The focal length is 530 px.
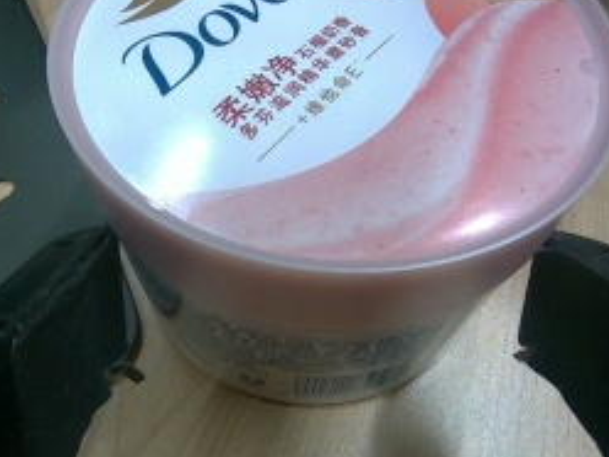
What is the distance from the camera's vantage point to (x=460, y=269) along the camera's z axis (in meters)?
0.07

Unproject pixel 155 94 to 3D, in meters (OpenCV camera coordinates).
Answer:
(-0.022, -0.019, 0.077)

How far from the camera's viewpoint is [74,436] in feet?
0.25

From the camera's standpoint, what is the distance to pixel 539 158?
7.5 cm

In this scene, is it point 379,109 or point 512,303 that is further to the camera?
point 512,303

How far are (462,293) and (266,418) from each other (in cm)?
6.8

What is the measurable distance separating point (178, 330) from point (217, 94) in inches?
2.39

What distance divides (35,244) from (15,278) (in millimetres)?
78

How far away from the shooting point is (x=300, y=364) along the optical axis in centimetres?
10.3

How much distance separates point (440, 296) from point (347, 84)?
3.3cm

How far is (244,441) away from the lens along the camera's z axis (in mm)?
123

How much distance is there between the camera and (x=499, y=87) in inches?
3.17

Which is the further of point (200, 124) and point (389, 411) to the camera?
point (389, 411)

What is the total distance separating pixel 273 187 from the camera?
0.07 m

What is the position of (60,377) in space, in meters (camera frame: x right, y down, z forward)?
(-0.034, 0.021, 0.073)

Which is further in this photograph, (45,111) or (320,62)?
(45,111)

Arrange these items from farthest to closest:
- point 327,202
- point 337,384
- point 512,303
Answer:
1. point 512,303
2. point 337,384
3. point 327,202

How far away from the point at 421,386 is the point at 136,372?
70 millimetres

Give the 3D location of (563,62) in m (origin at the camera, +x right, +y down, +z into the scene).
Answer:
(0.039, -0.025, 0.083)

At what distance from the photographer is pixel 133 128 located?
7.4cm

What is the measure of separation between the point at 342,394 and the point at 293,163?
6.6 cm

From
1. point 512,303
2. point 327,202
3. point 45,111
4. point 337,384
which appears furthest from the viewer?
point 45,111

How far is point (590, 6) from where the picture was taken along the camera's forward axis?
0.09m
